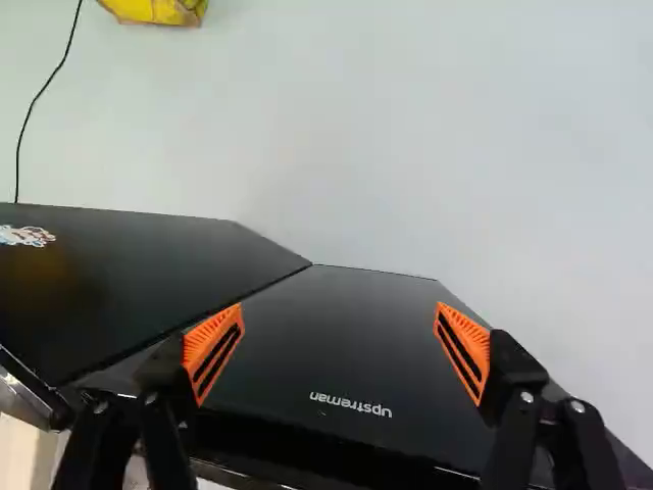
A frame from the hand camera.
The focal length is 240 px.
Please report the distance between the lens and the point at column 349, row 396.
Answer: around 8.3 in
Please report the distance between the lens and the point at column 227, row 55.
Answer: around 37.8 in
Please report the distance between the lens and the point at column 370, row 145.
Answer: around 35.3 in
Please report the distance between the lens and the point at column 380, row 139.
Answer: around 35.0 in
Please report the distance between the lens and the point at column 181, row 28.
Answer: around 38.8 in
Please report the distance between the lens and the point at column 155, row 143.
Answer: around 41.5 in
